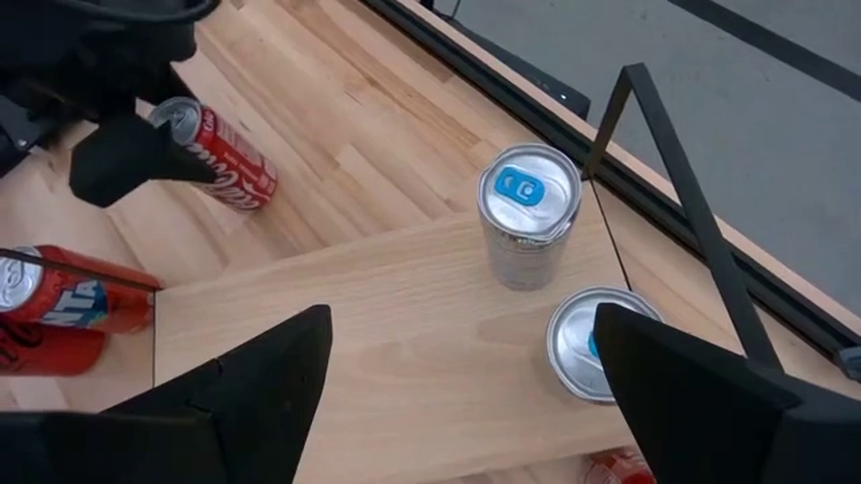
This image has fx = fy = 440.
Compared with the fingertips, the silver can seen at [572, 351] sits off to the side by 55 mm to the right.
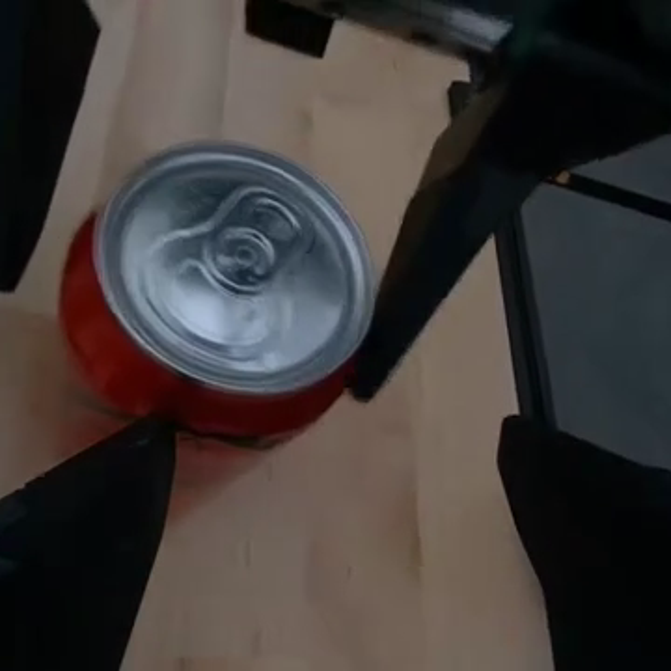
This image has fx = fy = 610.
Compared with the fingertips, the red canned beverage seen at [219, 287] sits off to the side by 23 mm to the left.
